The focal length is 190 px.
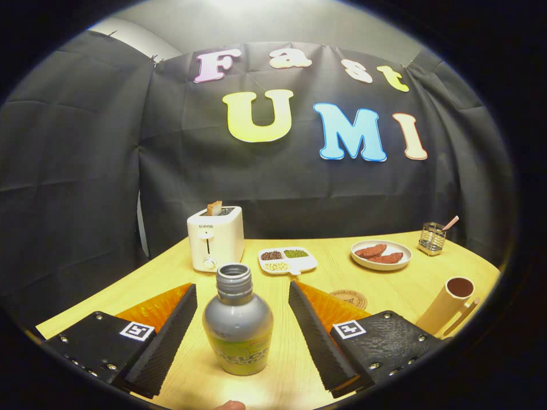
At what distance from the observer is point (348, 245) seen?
58.3 centimetres

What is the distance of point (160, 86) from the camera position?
0.66m

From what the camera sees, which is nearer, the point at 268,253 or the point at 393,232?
the point at 268,253

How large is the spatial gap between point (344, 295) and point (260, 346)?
0.835ft

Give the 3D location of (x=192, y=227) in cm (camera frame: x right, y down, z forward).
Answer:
(-17.4, 5.5, 37.2)

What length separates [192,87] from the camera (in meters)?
0.67

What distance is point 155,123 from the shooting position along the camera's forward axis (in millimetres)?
685

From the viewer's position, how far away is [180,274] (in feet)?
1.21

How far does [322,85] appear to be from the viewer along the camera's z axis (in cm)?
68.4

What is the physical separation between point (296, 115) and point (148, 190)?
29.90 inches

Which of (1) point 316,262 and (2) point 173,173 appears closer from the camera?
(1) point 316,262

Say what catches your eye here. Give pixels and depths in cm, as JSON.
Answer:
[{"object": "bench", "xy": [386, 285], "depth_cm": 31.9}, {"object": "uncapped bottle", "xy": [238, 327], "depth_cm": 10.3}]

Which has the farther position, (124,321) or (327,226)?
(327,226)

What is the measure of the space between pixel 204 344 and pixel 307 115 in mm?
870

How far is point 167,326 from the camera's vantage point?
66 mm

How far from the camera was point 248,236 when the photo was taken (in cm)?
74.4

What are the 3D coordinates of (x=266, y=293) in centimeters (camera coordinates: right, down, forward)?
(-0.8, 19.7, 32.7)

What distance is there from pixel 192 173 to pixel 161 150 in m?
0.21
